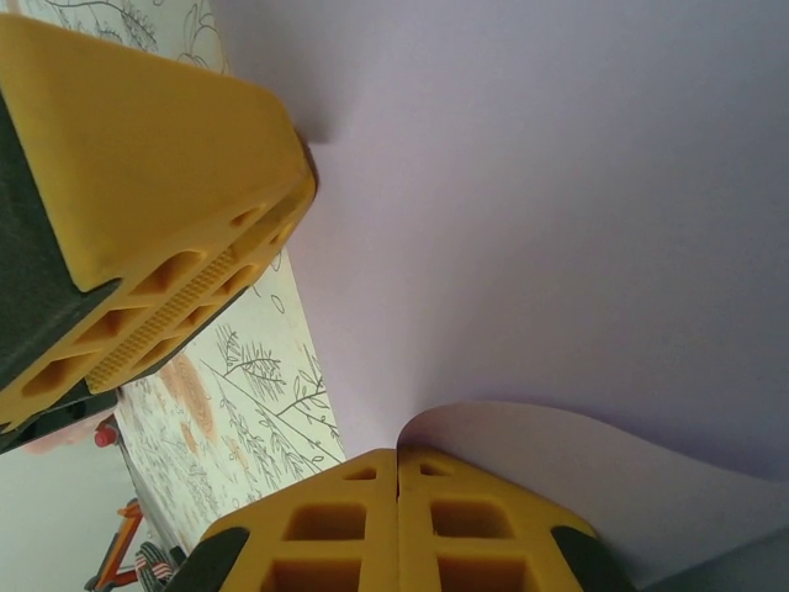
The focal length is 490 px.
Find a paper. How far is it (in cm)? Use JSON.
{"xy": [667, 511], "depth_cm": 5.8}
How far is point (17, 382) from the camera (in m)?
0.064
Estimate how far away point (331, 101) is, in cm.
8.2
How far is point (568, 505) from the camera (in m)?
0.069
